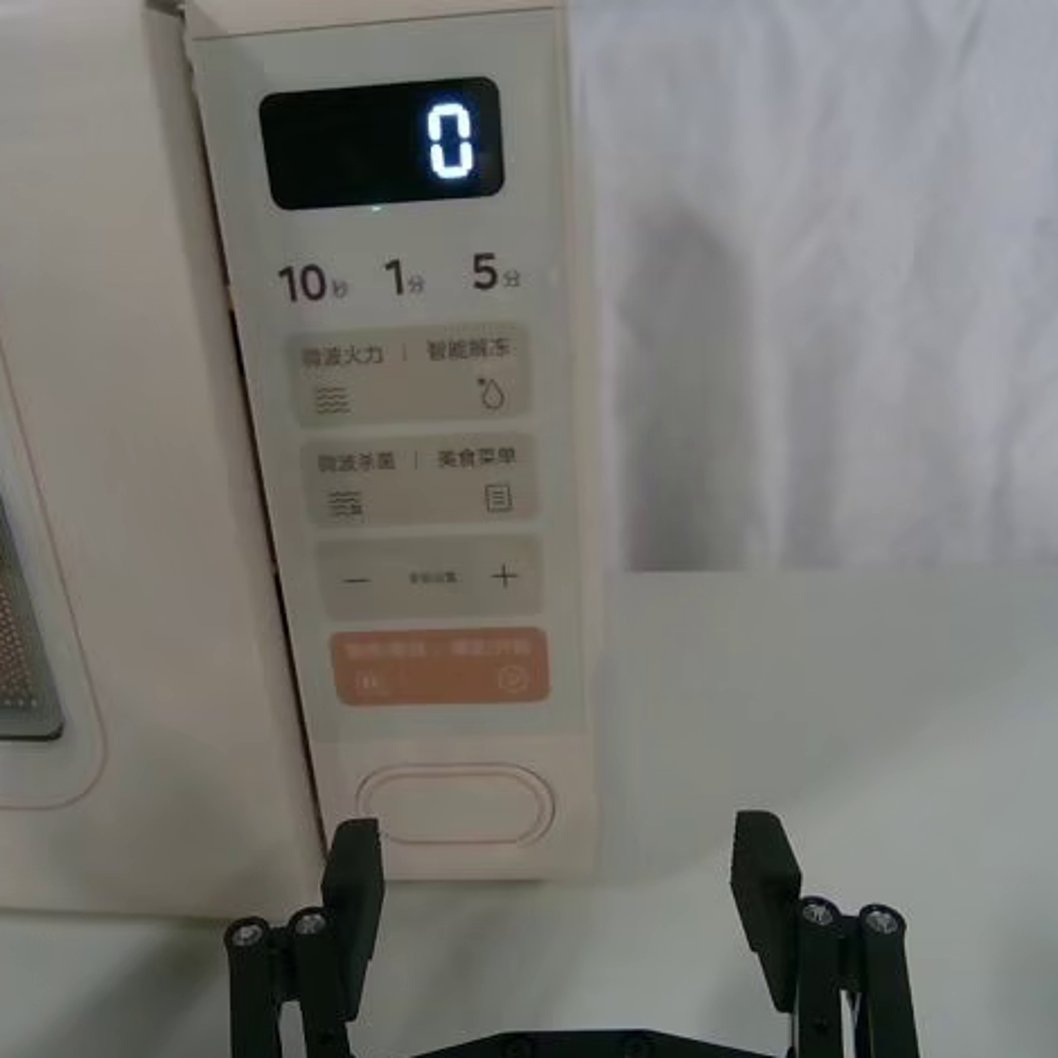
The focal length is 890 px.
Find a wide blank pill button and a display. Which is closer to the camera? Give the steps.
Wide blank pill button: at (459, 806), depth ≈ 26.0 cm
Display: at (382, 147), depth ≈ 19.3 cm
Comparison: 19.3 < 26.0
Closer: display
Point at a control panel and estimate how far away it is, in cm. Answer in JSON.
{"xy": [416, 431], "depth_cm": 21.7}
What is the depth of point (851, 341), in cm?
52.7
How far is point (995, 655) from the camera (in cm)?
40.0
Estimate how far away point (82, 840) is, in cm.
27.5
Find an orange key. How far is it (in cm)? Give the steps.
Location: (438, 668)
Opposite edges: (335, 669), (549, 664)
Apparent size = √((549 - 335)² + (669 - 664)²) = 214 px
Actual size ≈ 5.9 cm
Distance = focal length · actual size / apparent size = 890 · 5.9 / 214 = 24.5 cm
